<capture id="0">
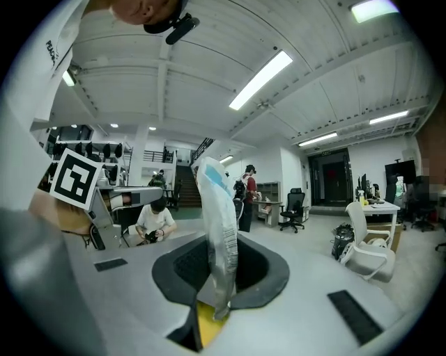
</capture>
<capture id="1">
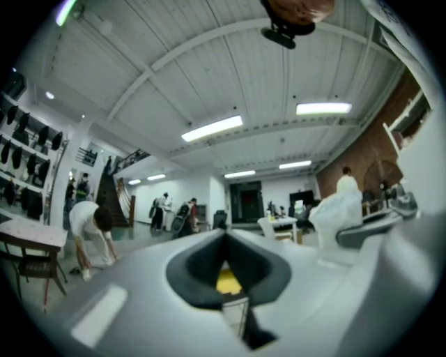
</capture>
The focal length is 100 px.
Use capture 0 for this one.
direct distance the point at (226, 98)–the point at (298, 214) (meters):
3.1
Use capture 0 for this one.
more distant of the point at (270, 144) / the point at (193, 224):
point at (270, 144)
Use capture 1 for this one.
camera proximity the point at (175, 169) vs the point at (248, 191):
point at (175, 169)
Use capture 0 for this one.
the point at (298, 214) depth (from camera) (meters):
2.2
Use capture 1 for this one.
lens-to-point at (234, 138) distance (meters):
2.4
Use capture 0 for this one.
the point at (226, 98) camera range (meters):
1.8
